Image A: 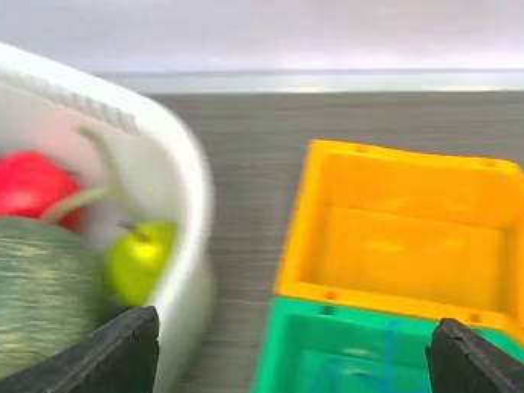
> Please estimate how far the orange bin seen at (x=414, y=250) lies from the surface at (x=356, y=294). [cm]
Around 11.0 cm
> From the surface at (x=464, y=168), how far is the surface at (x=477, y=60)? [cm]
Around 18.8 cm
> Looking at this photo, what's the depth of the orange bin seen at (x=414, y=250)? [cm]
Around 45.7 cm
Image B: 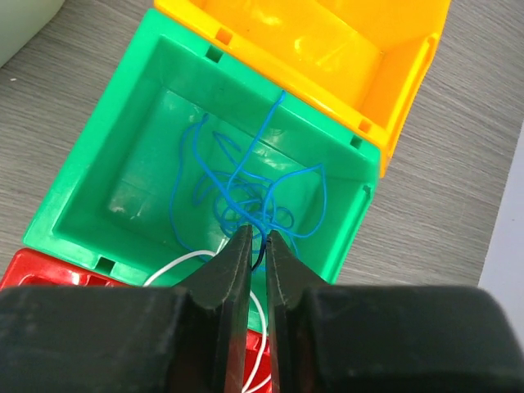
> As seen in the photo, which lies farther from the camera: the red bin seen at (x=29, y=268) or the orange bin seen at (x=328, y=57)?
The orange bin
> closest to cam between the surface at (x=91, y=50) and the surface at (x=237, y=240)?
The surface at (x=237, y=240)
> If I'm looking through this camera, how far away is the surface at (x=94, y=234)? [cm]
Around 16.3 cm
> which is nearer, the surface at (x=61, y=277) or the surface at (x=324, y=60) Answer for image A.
The surface at (x=61, y=277)
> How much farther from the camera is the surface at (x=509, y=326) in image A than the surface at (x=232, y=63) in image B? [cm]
19.1 cm
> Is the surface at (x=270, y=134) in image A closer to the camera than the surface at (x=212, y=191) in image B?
No
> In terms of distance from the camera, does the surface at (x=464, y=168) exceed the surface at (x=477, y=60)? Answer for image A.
No
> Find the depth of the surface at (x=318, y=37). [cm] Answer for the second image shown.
Around 25.2 cm
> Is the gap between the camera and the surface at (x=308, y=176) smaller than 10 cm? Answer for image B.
No
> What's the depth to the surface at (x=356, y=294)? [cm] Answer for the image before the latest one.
Around 36.7 cm
